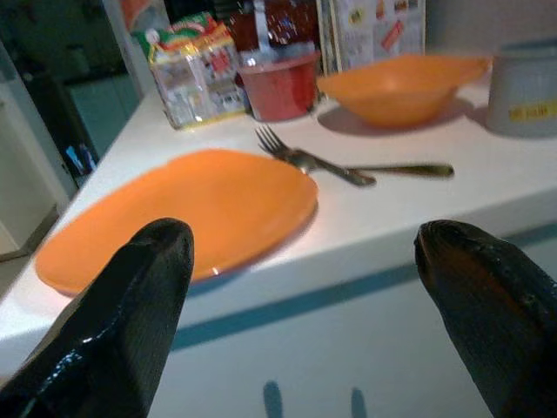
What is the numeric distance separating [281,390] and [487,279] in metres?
0.314

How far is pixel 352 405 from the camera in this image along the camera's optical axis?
14.67 inches

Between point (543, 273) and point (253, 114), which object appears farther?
point (253, 114)

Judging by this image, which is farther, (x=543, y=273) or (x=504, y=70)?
(x=504, y=70)

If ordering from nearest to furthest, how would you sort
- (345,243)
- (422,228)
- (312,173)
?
(422,228), (345,243), (312,173)

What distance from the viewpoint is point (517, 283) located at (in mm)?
64

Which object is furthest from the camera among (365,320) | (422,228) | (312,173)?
(312,173)

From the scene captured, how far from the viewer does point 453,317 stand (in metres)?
0.084

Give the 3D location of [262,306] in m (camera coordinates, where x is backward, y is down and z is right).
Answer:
(-0.273, 0.078, -0.012)

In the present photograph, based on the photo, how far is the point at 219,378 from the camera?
308mm

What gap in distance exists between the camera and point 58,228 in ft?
1.188

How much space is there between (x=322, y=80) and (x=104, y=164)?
0.344 metres

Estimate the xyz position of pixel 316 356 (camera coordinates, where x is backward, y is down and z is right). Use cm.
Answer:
(-32.0, 13.7, 3.5)

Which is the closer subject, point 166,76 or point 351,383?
point 351,383

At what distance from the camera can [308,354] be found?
31.6 cm

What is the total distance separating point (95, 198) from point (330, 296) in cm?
30.4

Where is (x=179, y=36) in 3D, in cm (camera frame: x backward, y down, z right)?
(-63.7, -30.9, -17.9)

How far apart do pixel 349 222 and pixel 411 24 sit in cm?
41.0

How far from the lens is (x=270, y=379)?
0.323 meters

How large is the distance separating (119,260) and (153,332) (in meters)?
0.016

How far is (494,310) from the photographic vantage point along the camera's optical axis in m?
0.068

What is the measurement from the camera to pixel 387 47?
53.7 centimetres

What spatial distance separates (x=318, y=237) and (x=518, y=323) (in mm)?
205
